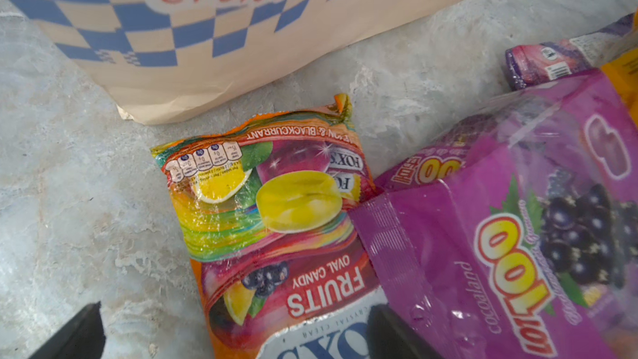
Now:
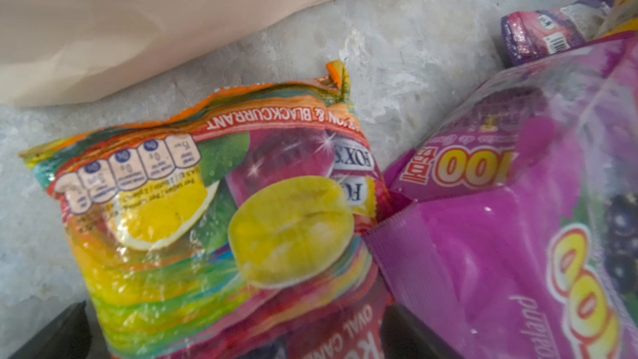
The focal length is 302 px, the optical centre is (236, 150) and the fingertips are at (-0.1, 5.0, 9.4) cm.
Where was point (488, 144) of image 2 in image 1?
[455, 156]
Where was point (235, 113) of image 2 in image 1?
[264, 129]
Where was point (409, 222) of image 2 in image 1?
[381, 205]
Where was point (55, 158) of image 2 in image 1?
[165, 152]
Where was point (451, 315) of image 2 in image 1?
[413, 274]
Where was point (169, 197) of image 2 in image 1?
[224, 175]
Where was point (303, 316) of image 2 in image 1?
[300, 252]
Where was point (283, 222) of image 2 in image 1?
[290, 196]
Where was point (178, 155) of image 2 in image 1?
[230, 153]
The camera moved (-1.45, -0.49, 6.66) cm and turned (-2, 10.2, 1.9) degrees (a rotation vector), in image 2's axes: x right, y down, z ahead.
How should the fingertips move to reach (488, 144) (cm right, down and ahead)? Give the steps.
Match in image 1: (455, 156)
Lens distortion: small
With the camera's turn undone = (455, 156) rotated by (2, -10.2, -1.9) degrees = (382, 140)
Shift in x = 382 − 488 = -106 px
Pixels from centre = 382 − 236 = 146 px
Depth = (focal length × move right − pixels from centre × move ahead) ÷ shift = (302 × (-1.45) − 146 × 6.66) ÷ (-106) = (-437.9 − 972.36) ÷ (-106) = -1410.26 ÷ (-106) = 13.3 cm
Right of the camera = (x − centre x) × depth ÷ focal length = (488 − 236) × 13.3 ÷ 302 = 11.1 cm
Down from the camera = (y − centre y) × depth ÷ focal length = (144 − 150) × 13.3 ÷ 302 = -0.3 cm
From the fingertips = (right, down, depth) − fingertips = (11.1, -0.3, 13.3) − (-0.1, 5.0, 9.4) = (11.2, -5.3, 3.9) cm
Between the fingers? no
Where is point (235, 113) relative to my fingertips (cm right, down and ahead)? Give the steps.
Match in image 1: (264, 129)
Lens distortion: small
With the camera's turn undone = (264, 129) rotated by (2, -10.2, -1.9) degrees = (209, 118)
Shift in x = 209 − 235 = -26 px
Pixels from centre = 209 − 236 = -27 px
Depth = (focal length × move right − pixels from centre × move ahead) ÷ shift = (302 × (-1.45) − (-27) × 6.66) ÷ (-26) = (-437.9 − (-179.82)) ÷ (-26) = -258.08 ÷ (-26) = 9.9 cm
Right of the camera = (x − centre x) × depth ÷ focal length = (235 − 236) × 9.9 ÷ 302 = 0.0 cm
Down from the camera = (y − centre y) × depth ÷ focal length = (113 − 150) × 9.9 ÷ 302 = -1.2 cm
From the fingertips = (right, down, depth) − fingertips = (0.0, -1.2, 9.9) − (-0.1, 5.0, 9.4) = (0.1, -6.2, 0.5) cm
Between the fingers? no
